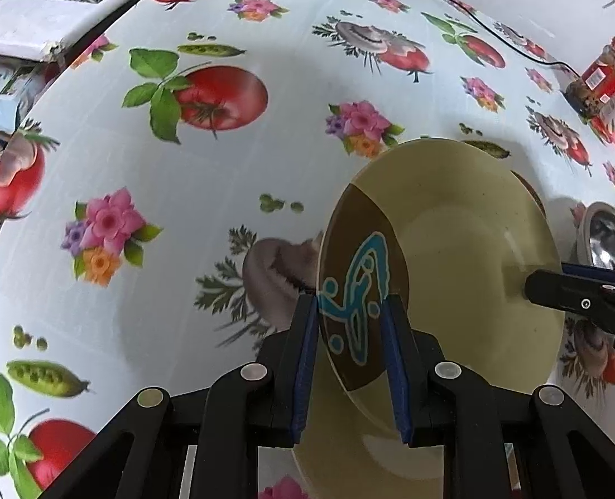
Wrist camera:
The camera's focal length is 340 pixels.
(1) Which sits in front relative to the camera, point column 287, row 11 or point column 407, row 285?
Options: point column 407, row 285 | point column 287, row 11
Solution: point column 407, row 285
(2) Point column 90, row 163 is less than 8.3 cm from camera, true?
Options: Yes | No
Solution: No
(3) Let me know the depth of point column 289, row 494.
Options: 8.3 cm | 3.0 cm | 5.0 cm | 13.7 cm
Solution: 13.7 cm
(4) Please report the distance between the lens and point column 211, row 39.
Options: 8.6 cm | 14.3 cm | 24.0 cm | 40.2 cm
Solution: 24.0 cm
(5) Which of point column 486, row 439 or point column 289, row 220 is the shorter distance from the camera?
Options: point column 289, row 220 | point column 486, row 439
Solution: point column 486, row 439
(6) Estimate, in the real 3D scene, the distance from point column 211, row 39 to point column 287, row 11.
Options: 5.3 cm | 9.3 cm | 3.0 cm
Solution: 9.3 cm
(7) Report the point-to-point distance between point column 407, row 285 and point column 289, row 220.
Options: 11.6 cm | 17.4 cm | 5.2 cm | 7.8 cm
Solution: 7.8 cm
